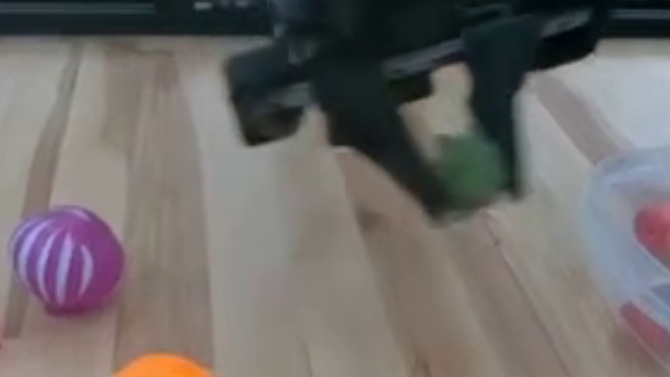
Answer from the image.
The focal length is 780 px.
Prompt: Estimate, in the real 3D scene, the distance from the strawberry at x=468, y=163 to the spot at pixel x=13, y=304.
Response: The distance is about 226 millimetres.

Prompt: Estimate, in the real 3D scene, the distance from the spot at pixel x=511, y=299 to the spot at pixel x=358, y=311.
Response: The distance is about 83 millimetres.

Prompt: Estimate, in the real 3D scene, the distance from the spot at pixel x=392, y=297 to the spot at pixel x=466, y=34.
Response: The distance is about 132 millimetres.

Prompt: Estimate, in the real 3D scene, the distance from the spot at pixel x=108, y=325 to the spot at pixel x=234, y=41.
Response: The distance is about 367 millimetres.

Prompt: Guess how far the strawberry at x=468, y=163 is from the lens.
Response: I'd estimate 341 millimetres.

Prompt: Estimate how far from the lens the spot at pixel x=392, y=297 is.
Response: Depth: 397 millimetres.

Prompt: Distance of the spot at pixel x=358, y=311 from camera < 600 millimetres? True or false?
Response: true

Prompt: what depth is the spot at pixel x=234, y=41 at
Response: Its depth is about 673 millimetres.

